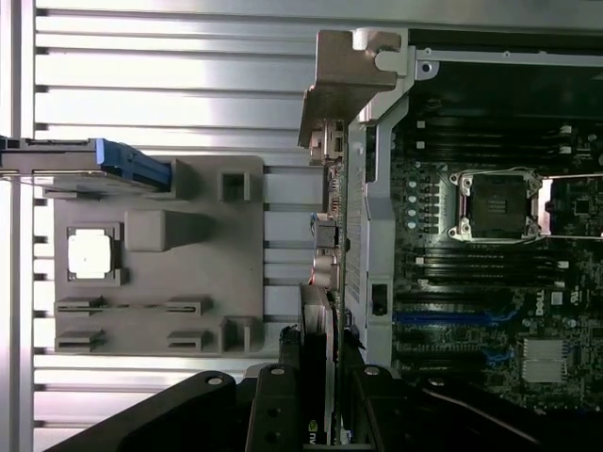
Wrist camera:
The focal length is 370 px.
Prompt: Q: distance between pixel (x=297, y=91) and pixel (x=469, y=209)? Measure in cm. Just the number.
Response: 21.8

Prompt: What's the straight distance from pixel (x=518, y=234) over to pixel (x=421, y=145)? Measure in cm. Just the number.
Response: 13.9

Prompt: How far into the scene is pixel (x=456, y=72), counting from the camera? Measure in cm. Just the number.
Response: 24.8

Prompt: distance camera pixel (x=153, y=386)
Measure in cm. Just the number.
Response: 39.7

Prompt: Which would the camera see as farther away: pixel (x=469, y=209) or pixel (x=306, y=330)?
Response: pixel (x=469, y=209)

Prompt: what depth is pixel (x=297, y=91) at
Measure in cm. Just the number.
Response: 39.3

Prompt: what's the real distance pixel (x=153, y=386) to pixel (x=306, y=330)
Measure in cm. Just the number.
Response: 33.3

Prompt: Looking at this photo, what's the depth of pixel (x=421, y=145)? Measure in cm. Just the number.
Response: 36.1

